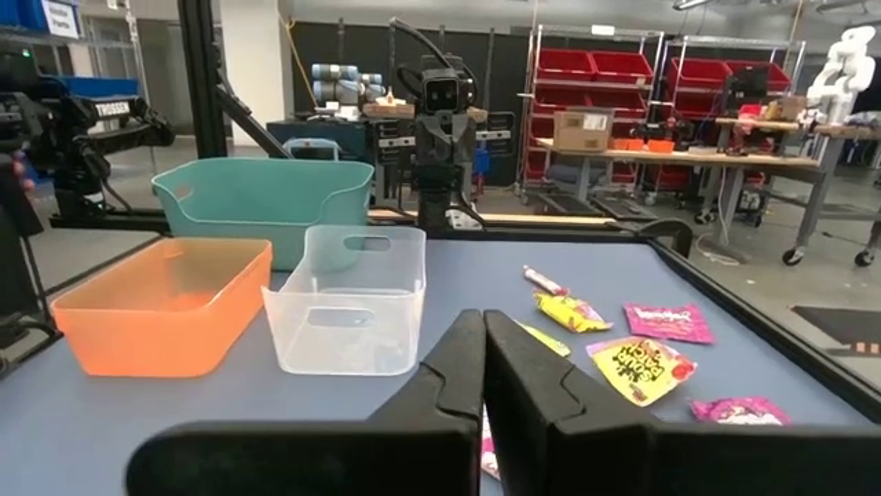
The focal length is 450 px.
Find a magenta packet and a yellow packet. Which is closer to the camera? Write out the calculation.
Magenta packet: pixel (750, 411), depth ≈ 35.8 cm
Yellow packet: pixel (573, 314), depth ≈ 47.7 cm
Comparison: 35.8 < 47.7
Closer to the camera: magenta packet
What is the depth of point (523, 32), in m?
4.01
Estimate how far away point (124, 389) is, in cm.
36.3
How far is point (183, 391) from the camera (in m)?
0.36
